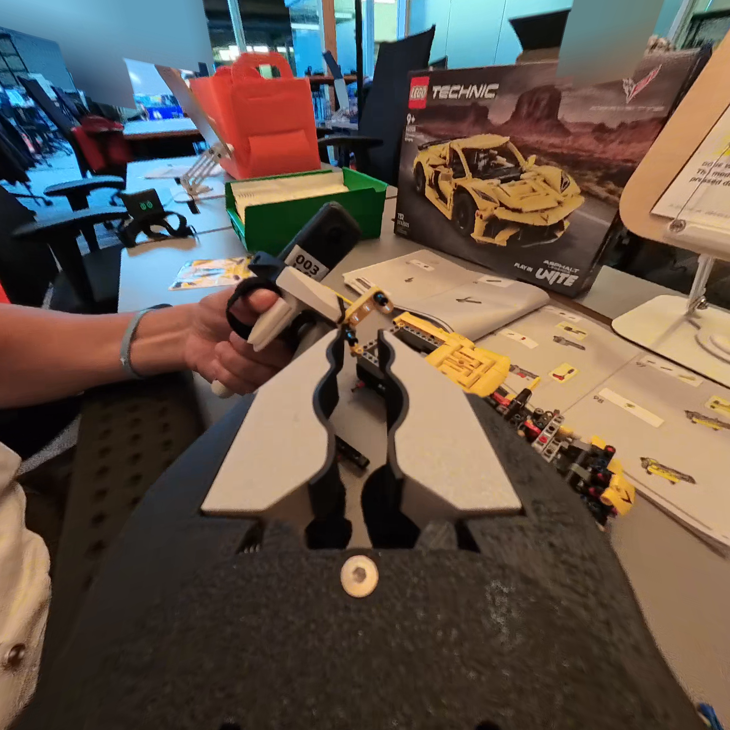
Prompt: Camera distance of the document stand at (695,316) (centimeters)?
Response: 40.7 centimeters.

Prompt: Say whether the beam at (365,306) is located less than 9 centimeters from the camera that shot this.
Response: No.

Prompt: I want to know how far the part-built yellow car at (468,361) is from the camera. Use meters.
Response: 0.265 meters.

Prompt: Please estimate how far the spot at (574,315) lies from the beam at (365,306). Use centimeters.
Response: 38.1 centimeters.

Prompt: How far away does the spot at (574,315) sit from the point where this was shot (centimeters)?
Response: 41.5 centimeters.

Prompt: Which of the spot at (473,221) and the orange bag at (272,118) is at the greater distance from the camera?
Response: The orange bag at (272,118).

